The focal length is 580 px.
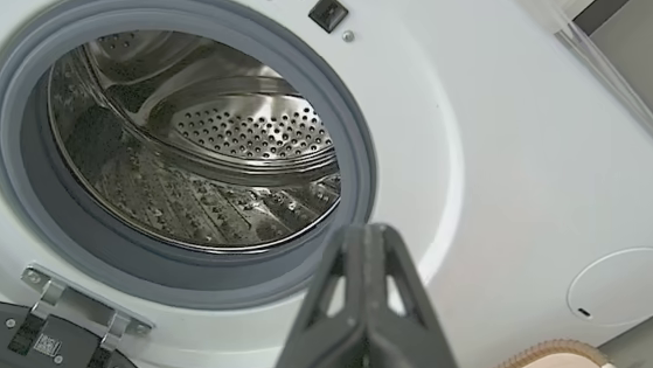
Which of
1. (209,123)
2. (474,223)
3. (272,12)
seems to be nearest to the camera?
(272,12)

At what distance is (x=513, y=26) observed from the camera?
40.5 centimetres

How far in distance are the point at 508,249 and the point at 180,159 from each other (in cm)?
60.7

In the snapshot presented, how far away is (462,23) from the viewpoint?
1.332 feet

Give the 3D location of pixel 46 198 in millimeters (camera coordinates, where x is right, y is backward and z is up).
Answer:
(-268, -563, -14)

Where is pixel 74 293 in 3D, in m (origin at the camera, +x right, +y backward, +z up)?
(-0.268, -0.618, -0.117)

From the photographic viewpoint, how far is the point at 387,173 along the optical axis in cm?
50.9

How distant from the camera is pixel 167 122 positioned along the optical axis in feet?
3.070

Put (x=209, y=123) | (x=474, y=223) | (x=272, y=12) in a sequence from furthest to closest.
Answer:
(x=209, y=123) > (x=474, y=223) > (x=272, y=12)

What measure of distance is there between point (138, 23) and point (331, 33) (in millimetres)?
143

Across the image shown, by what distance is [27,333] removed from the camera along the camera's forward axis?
0.570m

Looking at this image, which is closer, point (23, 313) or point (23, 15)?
point (23, 15)

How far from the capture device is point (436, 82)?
43.9 cm

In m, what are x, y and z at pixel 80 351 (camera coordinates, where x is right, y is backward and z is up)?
(-0.252, -0.592, -0.171)

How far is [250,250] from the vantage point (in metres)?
0.670

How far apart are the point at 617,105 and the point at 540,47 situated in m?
0.082

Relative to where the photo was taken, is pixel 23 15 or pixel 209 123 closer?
pixel 23 15

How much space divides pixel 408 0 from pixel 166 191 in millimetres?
613

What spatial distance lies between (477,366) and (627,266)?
0.200 m

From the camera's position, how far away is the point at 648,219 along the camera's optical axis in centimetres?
50.3

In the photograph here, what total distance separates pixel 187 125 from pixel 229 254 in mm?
336

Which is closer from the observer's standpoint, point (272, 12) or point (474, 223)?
point (272, 12)

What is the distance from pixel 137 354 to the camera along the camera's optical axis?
655 mm
